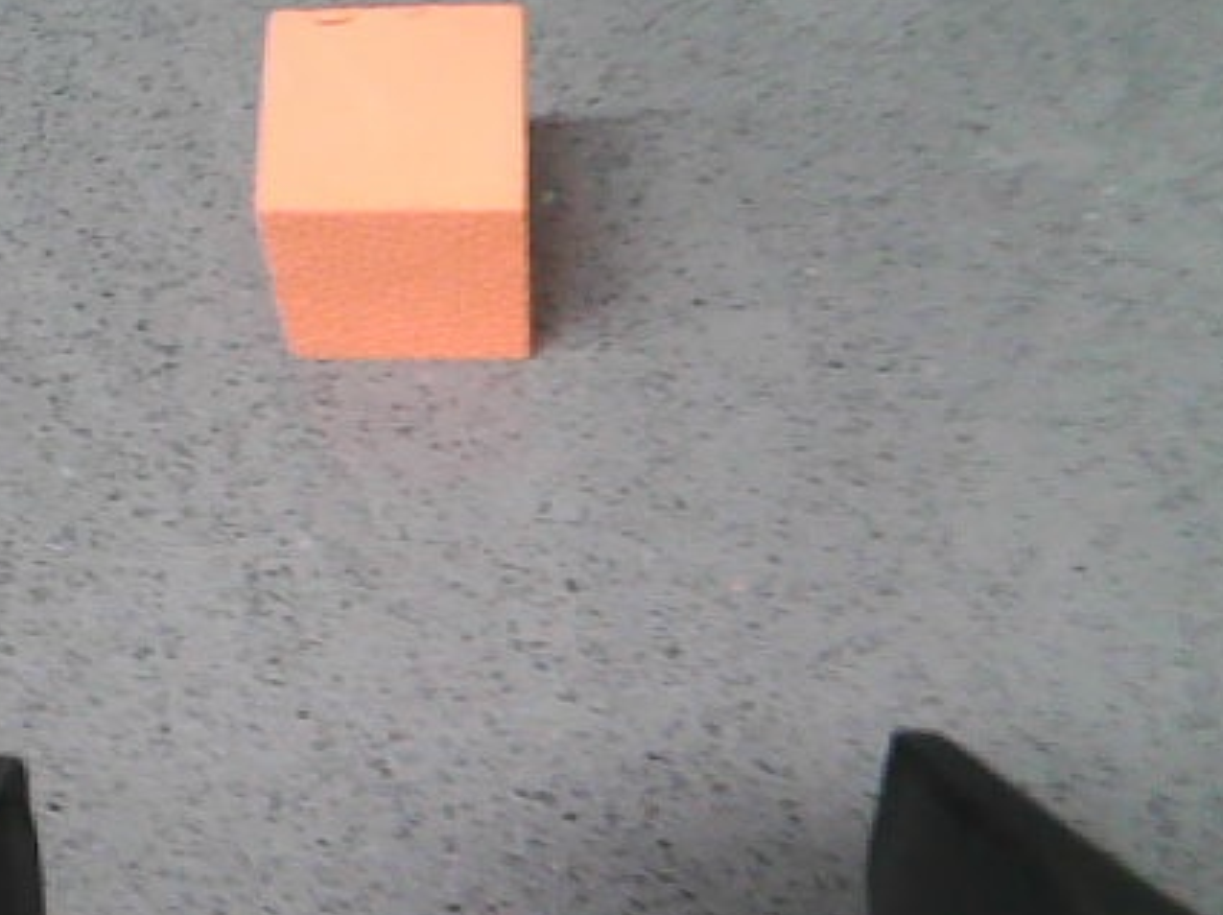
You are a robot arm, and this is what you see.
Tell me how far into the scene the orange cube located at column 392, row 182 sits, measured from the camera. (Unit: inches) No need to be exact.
I'd estimate 12 in.

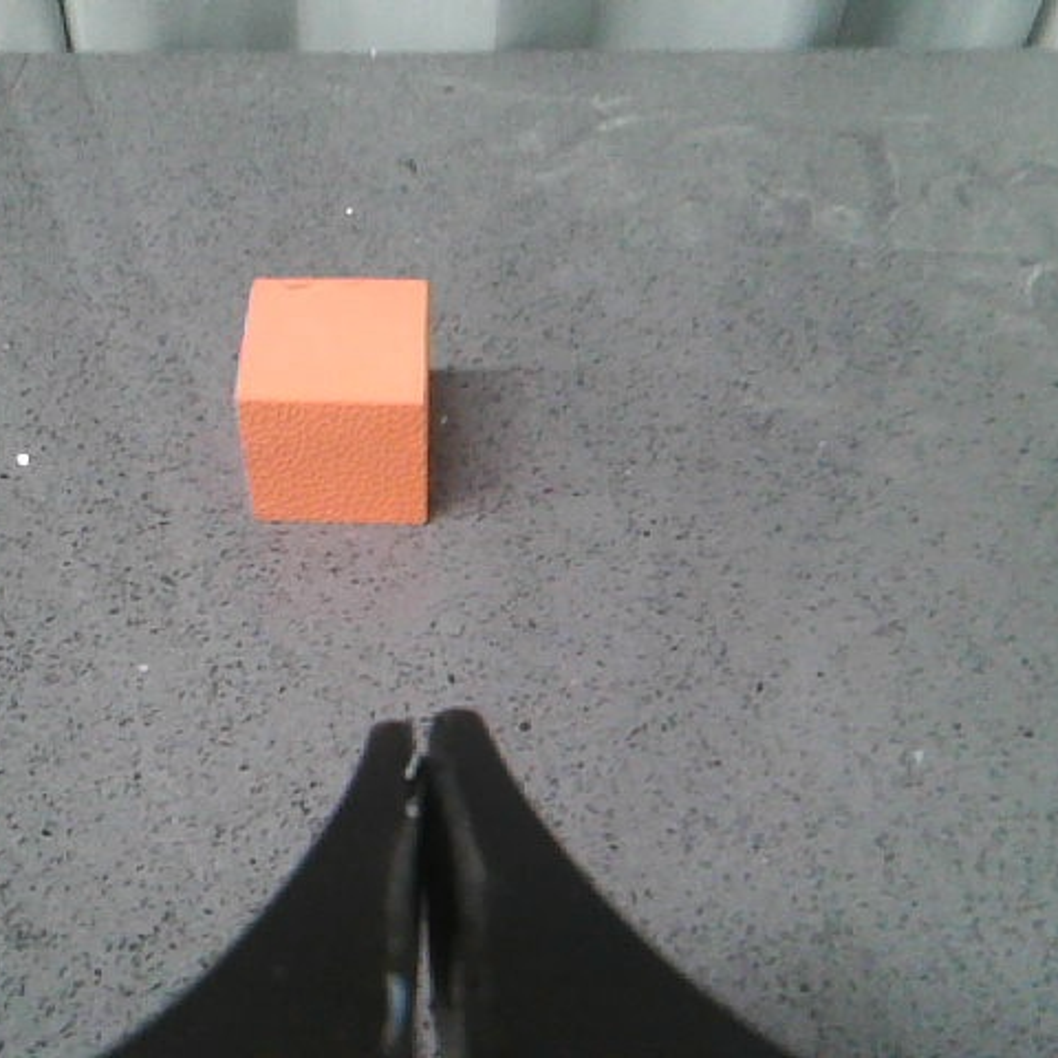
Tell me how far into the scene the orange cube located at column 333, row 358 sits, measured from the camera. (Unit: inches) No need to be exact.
I'd estimate 13 in.

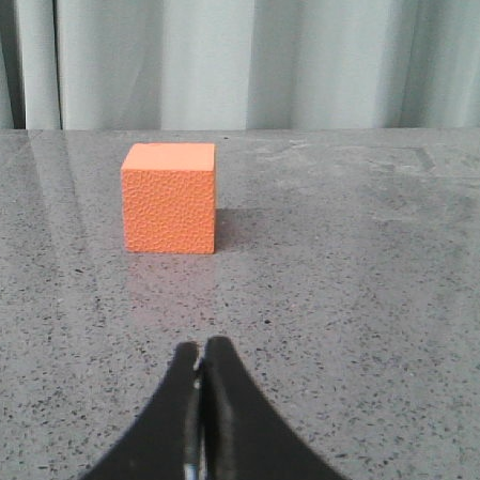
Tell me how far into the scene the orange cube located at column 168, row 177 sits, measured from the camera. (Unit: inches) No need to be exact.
I'd estimate 13 in.

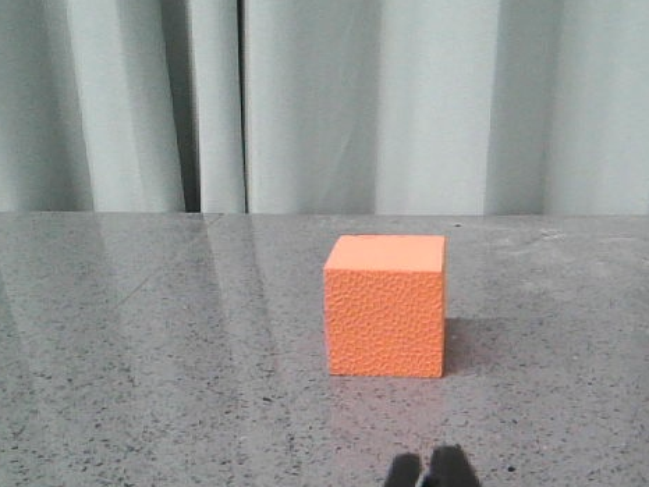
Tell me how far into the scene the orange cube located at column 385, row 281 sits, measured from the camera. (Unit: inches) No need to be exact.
I'd estimate 13 in.

